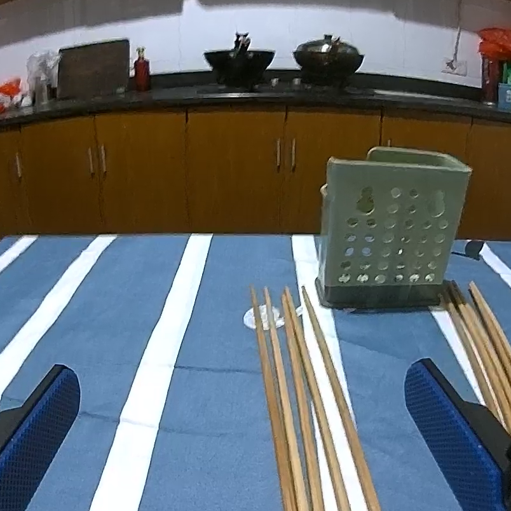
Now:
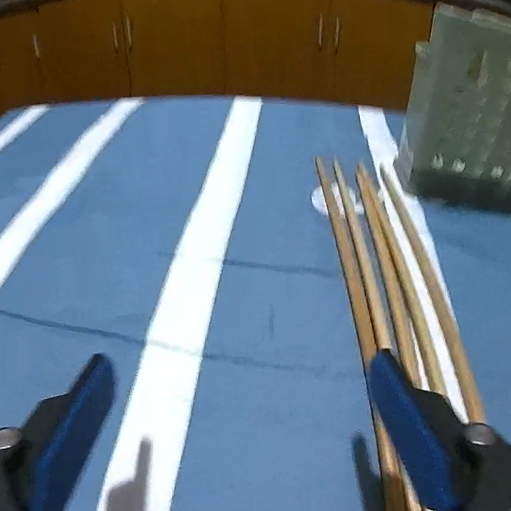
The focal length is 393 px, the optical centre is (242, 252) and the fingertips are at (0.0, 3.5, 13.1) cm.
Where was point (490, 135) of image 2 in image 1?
[385, 250]
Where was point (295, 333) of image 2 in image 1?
[225, 413]
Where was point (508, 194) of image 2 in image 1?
[411, 294]
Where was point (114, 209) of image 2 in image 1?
[92, 329]
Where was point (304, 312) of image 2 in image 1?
[231, 399]
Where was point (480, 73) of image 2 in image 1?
[369, 203]
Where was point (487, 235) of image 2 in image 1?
[390, 330]
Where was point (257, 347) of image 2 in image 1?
[198, 423]
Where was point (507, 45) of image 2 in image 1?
[389, 176]
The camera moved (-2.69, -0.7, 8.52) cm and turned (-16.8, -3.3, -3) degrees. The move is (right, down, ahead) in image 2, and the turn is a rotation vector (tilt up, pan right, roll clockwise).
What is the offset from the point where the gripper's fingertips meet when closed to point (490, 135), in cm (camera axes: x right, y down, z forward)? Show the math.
Same point in image 1: (385, 250)
Lens distortion: too large to triangulate
Estimated depth ~ 23.5 cm
Right of the camera ~ 18.0 cm
Down from the camera ~ -8.6 cm
From the fingertips = (right, down, depth) - fingertips = (18.0, -8.6, 23.5) - (0.0, 3.5, 13.1) = (18.0, -12.1, 10.4) cm
Between the fingers? no
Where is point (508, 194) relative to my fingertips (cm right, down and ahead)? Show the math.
Same point in image 1: (411, 294)
Lens distortion: too large to triangulate
Estimated depth ~ 26.4 cm
Right of the camera ~ 21.6 cm
Down from the camera ~ -4.7 cm
From the fingertips = (right, down, depth) - fingertips = (21.6, -4.7, 26.4) - (0.0, 3.5, 13.1) = (21.6, -8.2, 13.3) cm
Between the fingers? no
